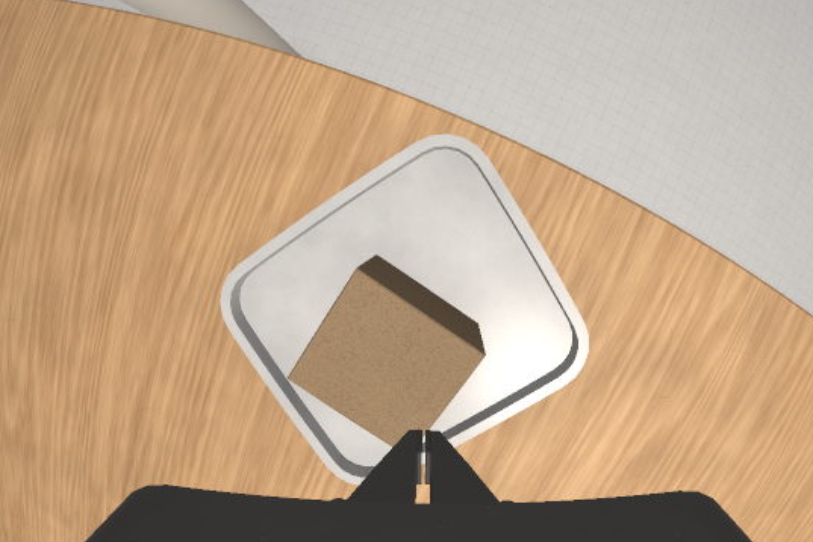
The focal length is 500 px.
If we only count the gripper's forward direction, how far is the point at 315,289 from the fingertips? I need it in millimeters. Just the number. 140
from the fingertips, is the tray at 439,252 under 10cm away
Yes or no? no
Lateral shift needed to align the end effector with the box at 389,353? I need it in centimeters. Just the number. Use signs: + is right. -1.6
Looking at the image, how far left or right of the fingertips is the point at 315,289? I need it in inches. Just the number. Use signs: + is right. -2.6
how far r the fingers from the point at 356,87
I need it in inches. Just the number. 8.3
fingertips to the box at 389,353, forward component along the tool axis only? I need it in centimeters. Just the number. 7.2
